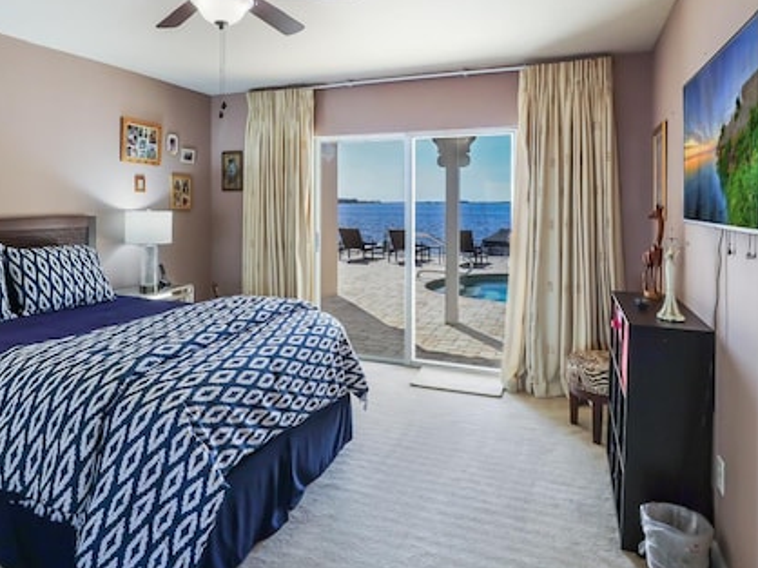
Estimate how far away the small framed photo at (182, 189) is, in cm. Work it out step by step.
Opposite edges: (181, 173), (181, 211)
True span ≈ 37.8 cm
Span in the image = 211 - 173 = 38 px
Focal length ≈ 530 px
Distance = focal length · true span / span in the image = 530 · 37.8 / 38 = 527.2 cm
